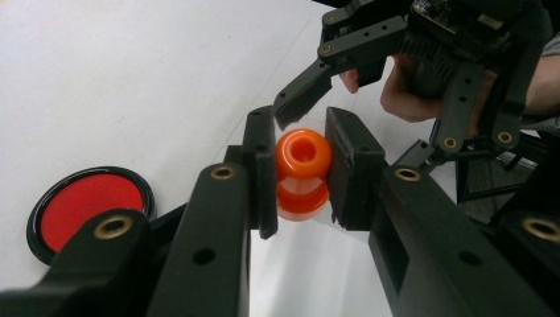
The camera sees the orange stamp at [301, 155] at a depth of 10.5 cm.
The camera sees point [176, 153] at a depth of 22.5 cm.
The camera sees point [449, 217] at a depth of 6.2 cm.
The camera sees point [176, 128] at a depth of 24.0 cm.
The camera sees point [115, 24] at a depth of 31.3 cm.
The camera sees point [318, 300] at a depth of 17.8 cm.
